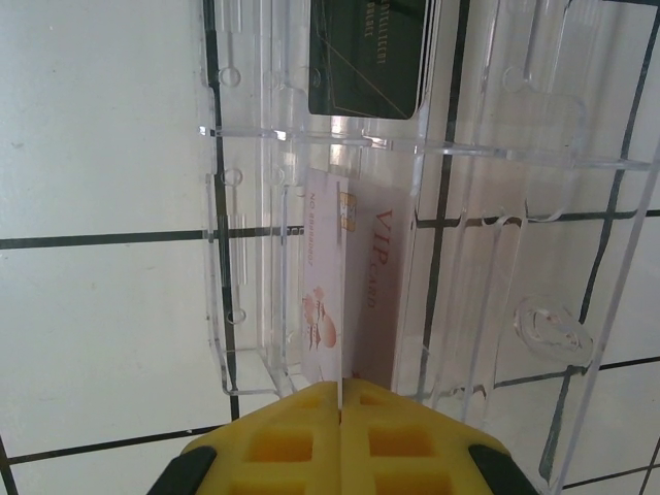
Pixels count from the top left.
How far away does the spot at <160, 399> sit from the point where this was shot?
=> 18.7 centimetres.
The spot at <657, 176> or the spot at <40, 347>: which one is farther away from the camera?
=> The spot at <657, 176>.
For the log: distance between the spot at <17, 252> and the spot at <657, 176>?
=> 30.4 centimetres.
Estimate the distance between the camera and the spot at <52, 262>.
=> 15.6 centimetres.
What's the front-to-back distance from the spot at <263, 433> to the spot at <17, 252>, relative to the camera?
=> 8.2 centimetres.
